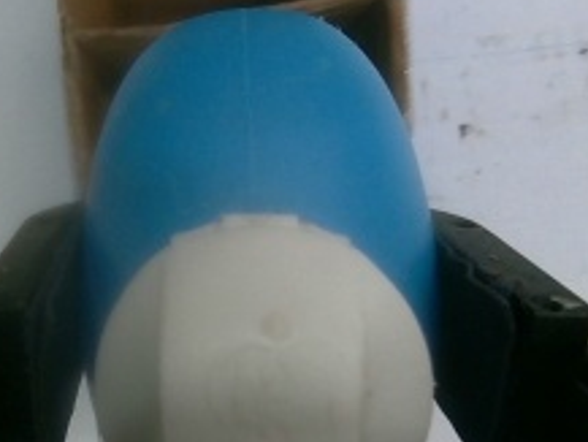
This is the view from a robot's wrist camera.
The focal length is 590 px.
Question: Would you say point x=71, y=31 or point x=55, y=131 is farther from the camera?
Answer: point x=55, y=131

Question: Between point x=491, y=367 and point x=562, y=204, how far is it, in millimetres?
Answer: 304 mm

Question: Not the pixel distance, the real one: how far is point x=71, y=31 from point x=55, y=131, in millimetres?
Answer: 177 mm

